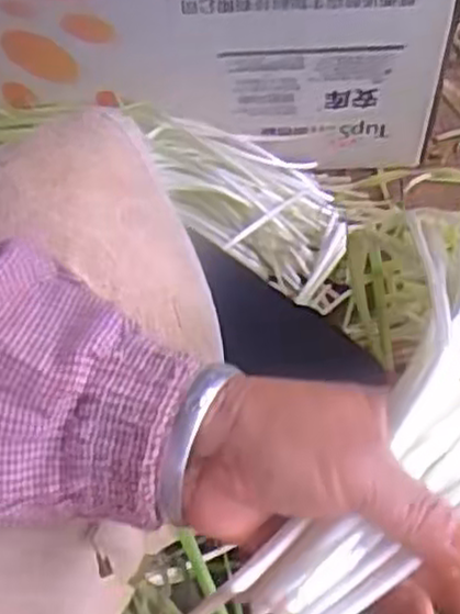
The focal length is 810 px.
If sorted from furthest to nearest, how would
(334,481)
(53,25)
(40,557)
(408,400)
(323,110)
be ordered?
(323,110) > (53,25) > (40,557) > (408,400) > (334,481)

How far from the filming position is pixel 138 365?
0.272m

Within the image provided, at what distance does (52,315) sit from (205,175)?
1.556 ft

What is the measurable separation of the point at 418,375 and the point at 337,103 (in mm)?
505

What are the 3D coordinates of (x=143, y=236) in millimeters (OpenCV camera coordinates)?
(-37, -30, 354)

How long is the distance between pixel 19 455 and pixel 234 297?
0.837 ft

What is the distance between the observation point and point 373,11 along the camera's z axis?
2.202ft

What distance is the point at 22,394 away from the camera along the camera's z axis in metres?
0.262

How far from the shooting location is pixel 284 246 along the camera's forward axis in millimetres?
712

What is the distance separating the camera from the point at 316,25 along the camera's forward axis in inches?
26.79

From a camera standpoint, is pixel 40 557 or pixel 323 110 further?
pixel 323 110

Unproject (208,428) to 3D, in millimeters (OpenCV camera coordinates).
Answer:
(-7, 40, 268)

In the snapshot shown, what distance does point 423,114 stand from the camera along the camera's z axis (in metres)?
0.770

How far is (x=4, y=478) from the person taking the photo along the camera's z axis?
0.269 meters

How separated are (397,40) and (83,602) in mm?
531

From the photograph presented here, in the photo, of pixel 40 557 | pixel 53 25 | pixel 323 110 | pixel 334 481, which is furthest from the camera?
pixel 323 110

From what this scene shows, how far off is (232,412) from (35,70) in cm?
53.2

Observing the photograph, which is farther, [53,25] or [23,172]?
[53,25]

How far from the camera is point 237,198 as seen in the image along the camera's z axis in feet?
2.398

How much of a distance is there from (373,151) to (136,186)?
0.499 meters

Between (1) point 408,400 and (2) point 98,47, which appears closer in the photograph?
(1) point 408,400

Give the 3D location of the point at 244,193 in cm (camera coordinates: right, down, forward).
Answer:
(1.3, -10.2, 73.7)

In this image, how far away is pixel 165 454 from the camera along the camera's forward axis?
0.892 ft
